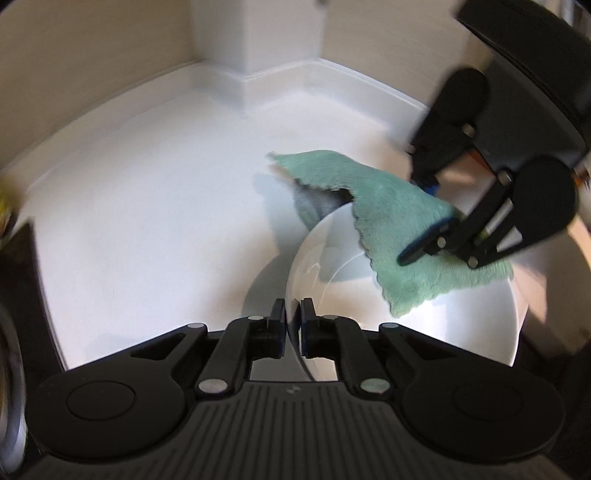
Prompt: How much distance separates the camera from the spot at (70, 251)?
A) 154 millimeters
B) 46 millimeters
C) 84 millimeters
D) 281 millimeters
Response: D) 281 millimeters

Prompt: How much distance separates the camera from the spot at (314, 335)?
A) 184 millimeters
B) 54 millimeters
C) 100 millimeters
Response: C) 100 millimeters

Prompt: How much distance separates the camera from the spot at (267, 54)?
A) 358 millimeters
B) 203 millimeters
Response: A) 358 millimeters

Prompt: How much distance separates the camera from the spot at (498, 320)?
A) 79 millimeters
B) 169 millimeters
Response: B) 169 millimeters

Prompt: How much distance separates the camera from the spot at (81, 164)?
A) 620 millimeters
B) 361 millimeters
Response: B) 361 millimeters

Prompt: How much distance separates the camera from the spot at (136, 313)?
A) 117 millimeters
B) 244 millimeters
C) 169 millimeters
Response: B) 244 millimeters

Prompt: Tell me the distance between the spot at (70, 251) and the spot at (272, 44).
A) 301 millimeters
B) 147 millimeters
C) 210 millimeters
D) 431 millimeters
Response: D) 431 millimeters

